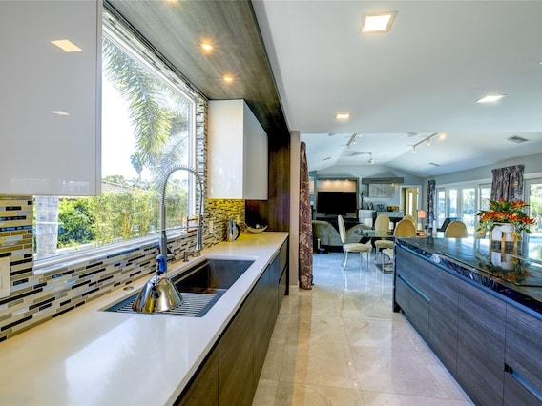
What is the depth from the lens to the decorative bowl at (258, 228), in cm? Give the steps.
Edge pixels: (245, 229), (266, 228)
Physical span across the line of sight: about 28.4 cm
Apparent span = sqrt((266 - 245)^2 + (229 - 228)^2) = 21 px
Focal length: about 280 px
Distance from the camera = focal length * physical span / apparent span = 280 * 28.4 / 21 = 378.7 cm
